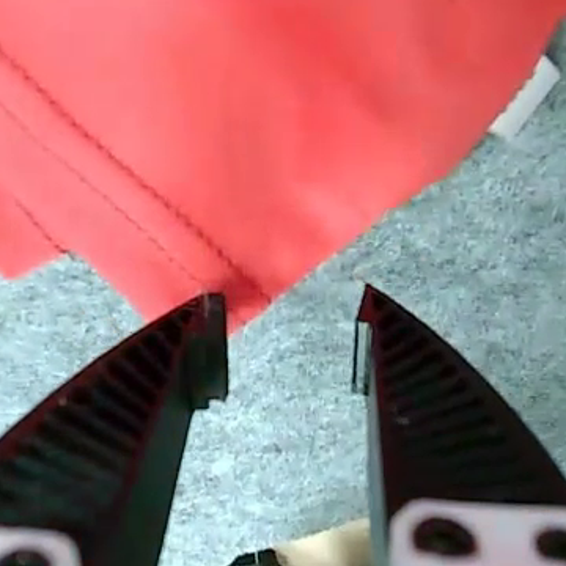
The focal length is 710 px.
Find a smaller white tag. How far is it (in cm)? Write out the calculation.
Pixel: (524, 99)
Endpoints: (499, 136), (552, 64)
Apparent span = √((552 - 499)² + (136 - 64)²) = 89 px
True span ≈ 1.5 cm
Distance = focal length · true span / apparent span = 710 · 1.5 / 89 = 12.0 cm
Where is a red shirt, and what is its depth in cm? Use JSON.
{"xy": [239, 35], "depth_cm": 12.1}
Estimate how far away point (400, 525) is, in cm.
7.4
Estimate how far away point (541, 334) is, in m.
0.161
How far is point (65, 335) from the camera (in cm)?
15.5
